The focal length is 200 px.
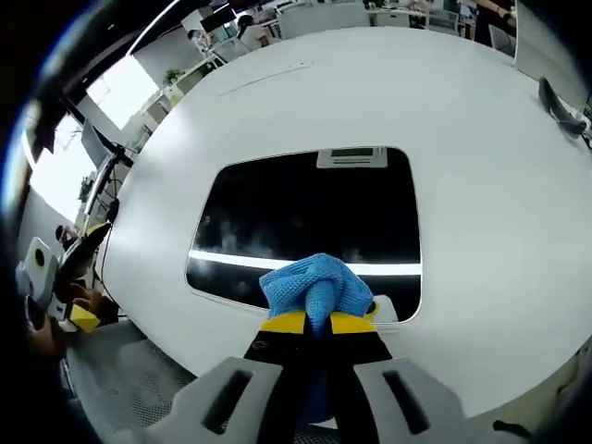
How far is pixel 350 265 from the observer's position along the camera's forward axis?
0.459ft

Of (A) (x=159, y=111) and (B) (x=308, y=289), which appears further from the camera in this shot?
(A) (x=159, y=111)

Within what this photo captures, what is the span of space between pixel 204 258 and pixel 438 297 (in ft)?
0.73

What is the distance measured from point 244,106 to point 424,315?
429 mm

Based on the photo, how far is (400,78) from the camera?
0.786ft

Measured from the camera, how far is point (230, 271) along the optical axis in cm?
17.0

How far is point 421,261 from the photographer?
0.12 m

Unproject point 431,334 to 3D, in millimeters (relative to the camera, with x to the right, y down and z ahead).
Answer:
(93, 82, 105)

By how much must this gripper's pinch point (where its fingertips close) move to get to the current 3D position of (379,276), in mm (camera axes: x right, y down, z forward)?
(41, -18, 2)

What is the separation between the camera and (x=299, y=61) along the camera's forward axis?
1.260 ft

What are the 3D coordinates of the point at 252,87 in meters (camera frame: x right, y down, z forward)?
(-0.134, -0.335, 0.376)

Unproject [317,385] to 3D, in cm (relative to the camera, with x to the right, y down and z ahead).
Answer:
(0.5, 7.9, 7.1)

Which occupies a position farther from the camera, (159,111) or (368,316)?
(159,111)

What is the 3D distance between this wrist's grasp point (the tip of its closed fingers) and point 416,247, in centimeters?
8.1

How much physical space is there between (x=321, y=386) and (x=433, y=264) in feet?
0.38

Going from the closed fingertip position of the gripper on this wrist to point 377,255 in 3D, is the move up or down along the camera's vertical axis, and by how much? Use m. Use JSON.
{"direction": "up", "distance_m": 0.032}

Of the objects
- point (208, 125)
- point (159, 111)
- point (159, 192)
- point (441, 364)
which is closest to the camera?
point (441, 364)

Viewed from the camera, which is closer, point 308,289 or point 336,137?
point 308,289

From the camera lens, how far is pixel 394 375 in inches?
1.97

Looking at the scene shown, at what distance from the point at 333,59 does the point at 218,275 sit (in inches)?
19.61

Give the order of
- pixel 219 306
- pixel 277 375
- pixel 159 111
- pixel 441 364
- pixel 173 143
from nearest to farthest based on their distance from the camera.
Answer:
pixel 277 375, pixel 441 364, pixel 219 306, pixel 173 143, pixel 159 111

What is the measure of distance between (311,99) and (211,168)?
0.19 m

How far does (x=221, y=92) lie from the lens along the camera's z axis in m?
0.45

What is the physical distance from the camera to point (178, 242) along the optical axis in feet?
0.72

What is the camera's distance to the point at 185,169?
294 millimetres

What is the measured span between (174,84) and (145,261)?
395.1 centimetres

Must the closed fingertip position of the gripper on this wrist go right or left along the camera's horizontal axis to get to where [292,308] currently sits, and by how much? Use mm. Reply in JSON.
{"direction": "left", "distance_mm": 19}
